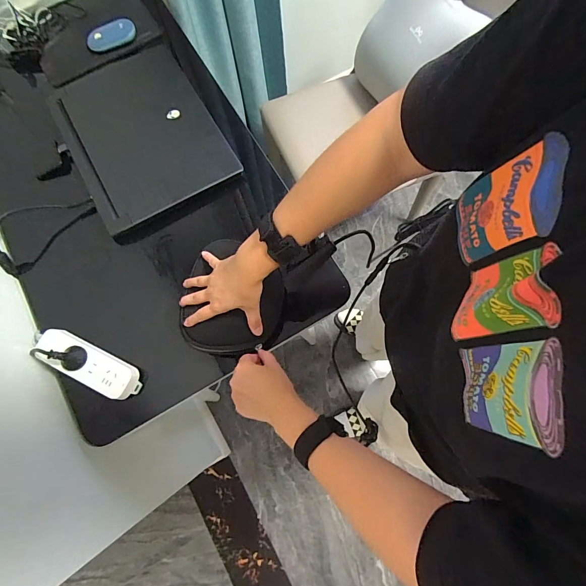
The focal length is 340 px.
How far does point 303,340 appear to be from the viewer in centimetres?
130.2

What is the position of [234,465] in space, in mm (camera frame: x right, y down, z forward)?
(-212, 624, 1243)

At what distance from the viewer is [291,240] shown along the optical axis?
15.11 inches

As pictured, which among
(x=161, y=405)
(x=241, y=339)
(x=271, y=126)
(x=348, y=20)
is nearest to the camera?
(x=241, y=339)

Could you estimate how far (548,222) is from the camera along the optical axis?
0.196 m

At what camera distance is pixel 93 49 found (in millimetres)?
764

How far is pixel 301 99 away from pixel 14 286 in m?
0.946

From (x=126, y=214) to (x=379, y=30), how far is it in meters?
0.768

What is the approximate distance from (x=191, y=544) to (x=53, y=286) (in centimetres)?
103.4

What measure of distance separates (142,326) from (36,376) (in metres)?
0.237

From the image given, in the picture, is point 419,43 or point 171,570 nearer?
point 419,43

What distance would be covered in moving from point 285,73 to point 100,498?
1.581 metres

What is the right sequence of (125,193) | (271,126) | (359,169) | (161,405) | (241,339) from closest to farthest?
(359,169) → (241,339) → (125,193) → (161,405) → (271,126)

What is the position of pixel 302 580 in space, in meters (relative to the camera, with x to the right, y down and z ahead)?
(0.033, 0.974, 1.164)

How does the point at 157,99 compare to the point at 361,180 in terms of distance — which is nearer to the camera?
the point at 361,180

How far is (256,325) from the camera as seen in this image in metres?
0.504

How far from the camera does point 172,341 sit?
0.786m

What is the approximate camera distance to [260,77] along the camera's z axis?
1.152 metres

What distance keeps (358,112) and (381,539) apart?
4.070ft

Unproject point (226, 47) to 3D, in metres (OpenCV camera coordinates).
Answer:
(-0.206, -0.761, 1.066)

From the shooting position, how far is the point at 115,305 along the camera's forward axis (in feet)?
2.407

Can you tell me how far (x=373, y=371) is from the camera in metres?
1.293
